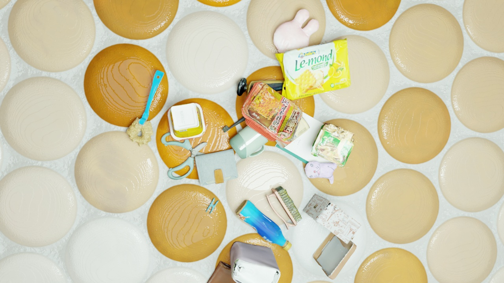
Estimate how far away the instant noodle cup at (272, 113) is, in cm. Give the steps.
Endpoints: (246, 97), (296, 131)
Actual size ~ 18.8 cm
Size in the image = sqrt((296 - 246)**2 + (131 - 97)**2) = 60 px
Focal length ~ 360 px
Distance = focal length * actual size / size in the image = 360 * 18.8 / 60 = 112.8 cm
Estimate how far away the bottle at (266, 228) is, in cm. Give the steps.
Endpoints: (241, 204), (290, 248)
Actual size ~ 22.0 cm
Size in the image = sqrt((290 - 241)**2 + (248 - 204)**2) = 66 px
Distance = focal length * actual size / size in the image = 360 * 22.0 / 66 = 120.0 cm
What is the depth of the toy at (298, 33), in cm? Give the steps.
Endpoints: (277, 51), (317, 20)
Actual size ~ 16.6 cm
Size in the image = sqrt((317 - 277)**2 + (51 - 20)**2) = 51 px
Distance = focal length * actual size / size in the image = 360 * 16.6 / 51 = 117.2 cm
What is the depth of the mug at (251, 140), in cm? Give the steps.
Endpoints: (238, 155), (262, 135)
Actual size ~ 10.4 cm
Size in the image = sqrt((262 - 238)**2 + (155 - 135)**2) = 31 px
Distance = focal length * actual size / size in the image = 360 * 10.4 / 31 = 120.8 cm
